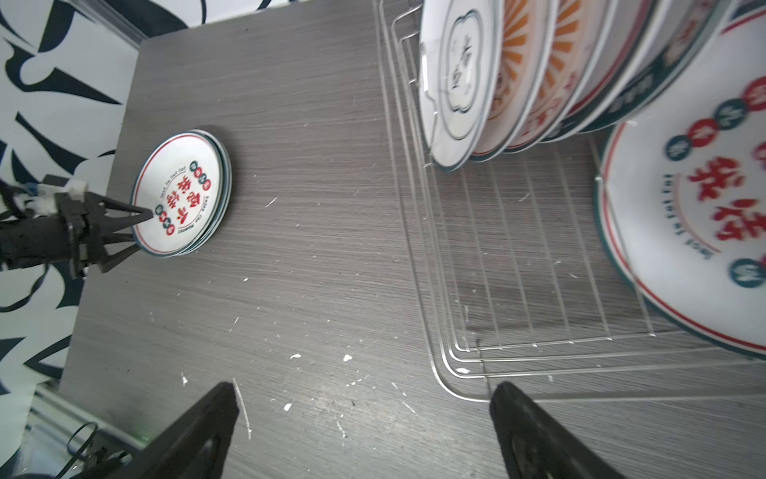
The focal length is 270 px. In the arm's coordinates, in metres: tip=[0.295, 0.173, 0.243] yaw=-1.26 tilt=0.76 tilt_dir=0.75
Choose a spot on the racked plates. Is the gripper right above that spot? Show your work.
Racked plates: at (452, 83)
Going straight down, the gripper lands at: (438, 330)
Offset right in the image ≈ 0.035 m
Offset up in the image ≈ 0.227 m
Image right, in the arm's axes = (cos(yaw), sin(yaw)) = (cos(-1.26), sin(-1.26)) = (0.306, -0.952)
Image up, in the arm's axes = (-sin(yaw), cos(yaw)) = (0.952, 0.306)
Move = offset right * image right + offset up * image up = 0.035 * (0.306, -0.952) + 0.227 * (0.952, 0.306) = (0.227, 0.036) m
Goal = tip + move = (0.295, 0.173) + (0.227, 0.036) = (0.522, 0.209) m
Length of the move = sqrt(0.227^2 + 0.036^2) = 0.230 m
Lined up (within 0.02 m)? 0.230 >= 0.02, so no
